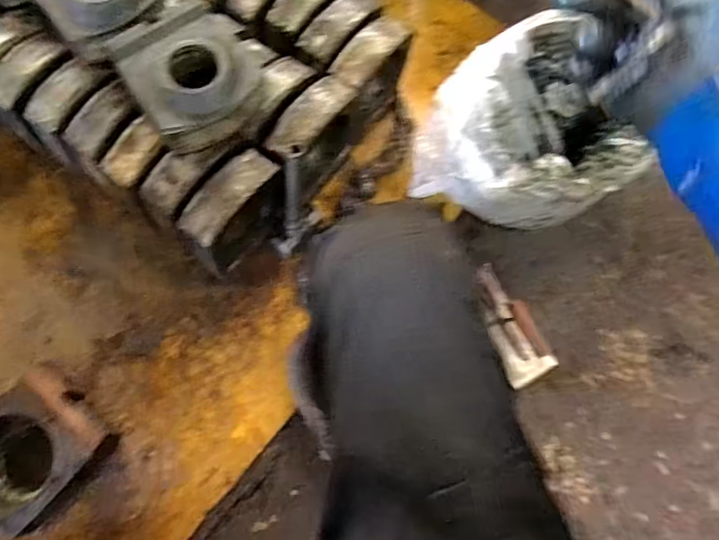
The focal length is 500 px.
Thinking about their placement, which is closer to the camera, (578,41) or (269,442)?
(578,41)

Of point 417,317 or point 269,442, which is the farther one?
point 269,442

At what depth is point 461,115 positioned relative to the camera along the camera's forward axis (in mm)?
826

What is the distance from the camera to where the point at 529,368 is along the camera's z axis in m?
0.852

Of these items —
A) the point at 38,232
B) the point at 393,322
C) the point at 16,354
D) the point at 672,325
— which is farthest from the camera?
the point at 672,325

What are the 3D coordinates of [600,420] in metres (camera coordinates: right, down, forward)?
(0.376, 0.240, 0.868)

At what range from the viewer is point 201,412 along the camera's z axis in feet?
2.440

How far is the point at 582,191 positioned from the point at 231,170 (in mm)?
508

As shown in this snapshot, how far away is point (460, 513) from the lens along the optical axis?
0.340m

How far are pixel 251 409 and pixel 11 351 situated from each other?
39.4 centimetres

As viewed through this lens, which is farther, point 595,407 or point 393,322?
point 595,407

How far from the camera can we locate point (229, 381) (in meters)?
0.771

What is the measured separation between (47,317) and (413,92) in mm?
840

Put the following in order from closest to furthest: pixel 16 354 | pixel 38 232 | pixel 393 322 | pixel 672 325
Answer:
pixel 393 322 → pixel 16 354 → pixel 38 232 → pixel 672 325

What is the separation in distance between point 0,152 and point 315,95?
1.958ft

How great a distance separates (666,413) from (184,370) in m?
0.784

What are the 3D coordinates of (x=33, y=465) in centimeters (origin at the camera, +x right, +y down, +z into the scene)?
(-49.2, 29.5, 69.6)

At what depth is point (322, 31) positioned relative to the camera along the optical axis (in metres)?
0.798

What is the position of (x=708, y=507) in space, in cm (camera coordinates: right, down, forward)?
(52.3, 36.1, 85.7)

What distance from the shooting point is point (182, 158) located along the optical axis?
0.682 metres

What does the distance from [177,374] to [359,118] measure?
0.545 metres

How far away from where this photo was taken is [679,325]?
965mm

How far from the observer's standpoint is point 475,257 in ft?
2.832
